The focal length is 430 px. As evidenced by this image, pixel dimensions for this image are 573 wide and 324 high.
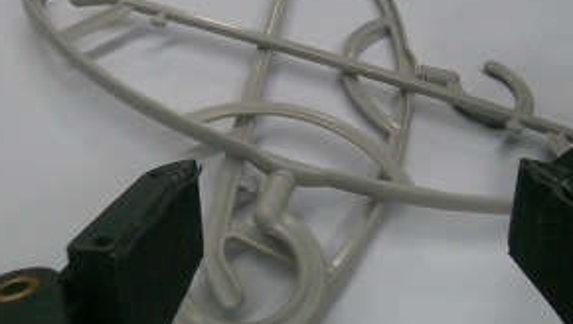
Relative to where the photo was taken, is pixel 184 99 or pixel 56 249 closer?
pixel 56 249

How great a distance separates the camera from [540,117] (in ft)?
0.90

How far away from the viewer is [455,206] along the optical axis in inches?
8.47

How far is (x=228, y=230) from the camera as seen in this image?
18.9cm

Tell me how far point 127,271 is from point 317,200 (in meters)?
0.16

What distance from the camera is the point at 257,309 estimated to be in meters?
0.18

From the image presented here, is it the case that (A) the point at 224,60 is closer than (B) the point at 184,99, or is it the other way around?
(B) the point at 184,99

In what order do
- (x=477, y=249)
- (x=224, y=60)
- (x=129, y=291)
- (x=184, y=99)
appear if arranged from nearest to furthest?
1. (x=129, y=291)
2. (x=477, y=249)
3. (x=184, y=99)
4. (x=224, y=60)

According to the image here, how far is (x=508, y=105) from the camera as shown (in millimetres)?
278

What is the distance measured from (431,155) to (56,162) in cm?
20.0

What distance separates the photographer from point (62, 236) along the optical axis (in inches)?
7.72

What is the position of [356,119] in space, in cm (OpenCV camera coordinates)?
(4.3, -2.6, 25.6)

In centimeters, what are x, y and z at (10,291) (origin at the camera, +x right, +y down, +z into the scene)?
(-4.1, 1.9, 6.6)

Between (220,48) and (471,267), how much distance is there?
0.20 m

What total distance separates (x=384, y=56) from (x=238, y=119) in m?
0.12

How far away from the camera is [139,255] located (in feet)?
0.23

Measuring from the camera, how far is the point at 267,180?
0.21 meters

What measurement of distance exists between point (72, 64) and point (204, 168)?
11.1cm

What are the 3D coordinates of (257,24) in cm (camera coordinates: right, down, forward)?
(-2.0, -9.9, 31.0)

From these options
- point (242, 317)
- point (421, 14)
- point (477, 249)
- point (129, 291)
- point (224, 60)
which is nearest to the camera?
point (129, 291)

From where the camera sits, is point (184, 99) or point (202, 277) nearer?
point (202, 277)

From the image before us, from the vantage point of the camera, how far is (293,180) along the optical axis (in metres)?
0.21
